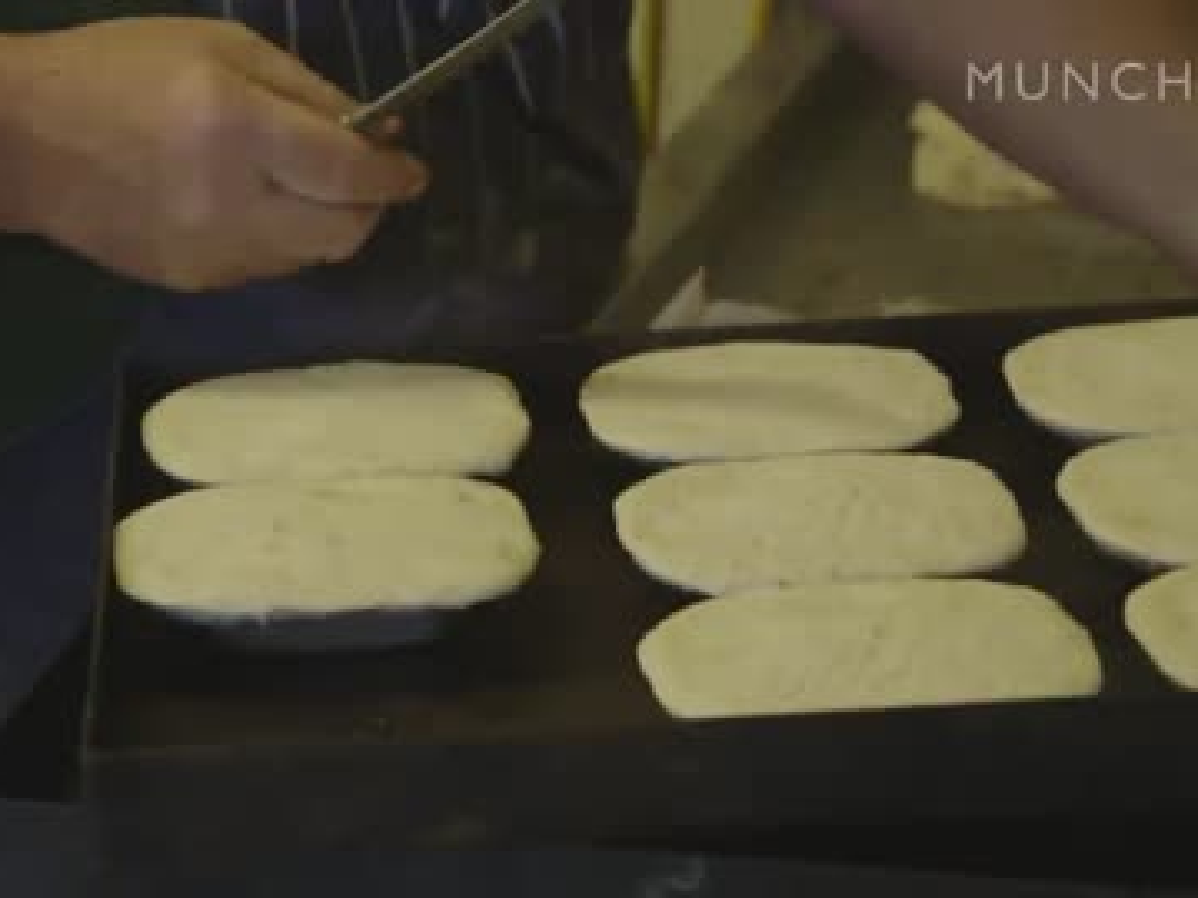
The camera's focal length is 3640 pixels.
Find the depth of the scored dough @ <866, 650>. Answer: approx. 1.25 meters
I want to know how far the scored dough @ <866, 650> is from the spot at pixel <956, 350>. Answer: approx. 0.23 meters
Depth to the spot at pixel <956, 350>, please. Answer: approx. 1.45 meters
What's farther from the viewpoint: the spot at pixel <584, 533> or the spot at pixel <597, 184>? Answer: the spot at pixel <597, 184>
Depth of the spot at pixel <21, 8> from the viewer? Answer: approx. 1.54 meters
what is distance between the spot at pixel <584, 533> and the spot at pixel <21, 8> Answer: approx. 0.38 meters
